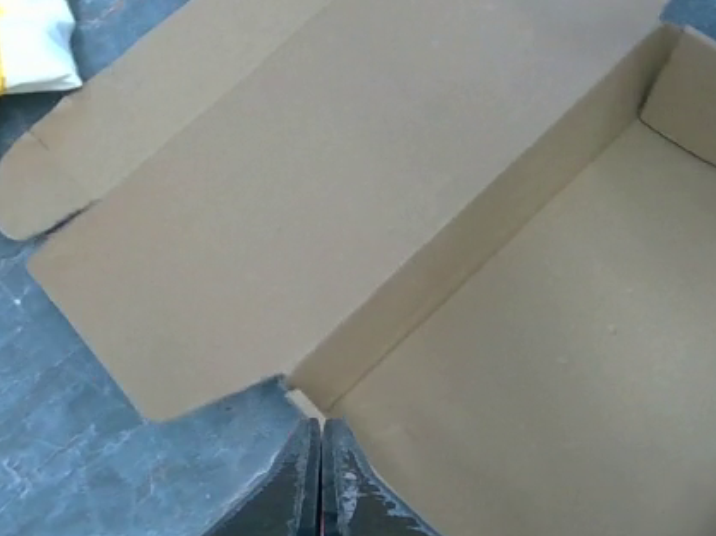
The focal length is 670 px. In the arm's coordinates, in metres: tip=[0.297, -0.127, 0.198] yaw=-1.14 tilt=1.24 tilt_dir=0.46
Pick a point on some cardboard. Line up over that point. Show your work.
Cardboard: at (514, 221)
Spot straight below the gripper: (352, 521)
Error right in the picture ≈ 0.087 m
Error up in the picture ≈ 0.145 m
Picture right, in the arm's axes = (cos(yaw), sin(yaw)) = (cos(-1.14), sin(-1.14)) = (0.418, -0.909)
Picture up, in the arm's axes = (-sin(yaw), cos(yaw)) = (0.909, 0.418)
Move = error right * picture right + error up * picture up = 0.087 * (0.418, -0.909) + 0.145 * (0.909, 0.418) = (0.168, -0.018) m
New position = tip + move = (0.297, -0.127) + (0.168, -0.018) = (0.465, -0.145) m
Length of the move = sqrt(0.168^2 + (-0.018)^2) = 0.169 m
Lined up to begin with (within 0.02 m)? 0.169 >= 0.02, so no
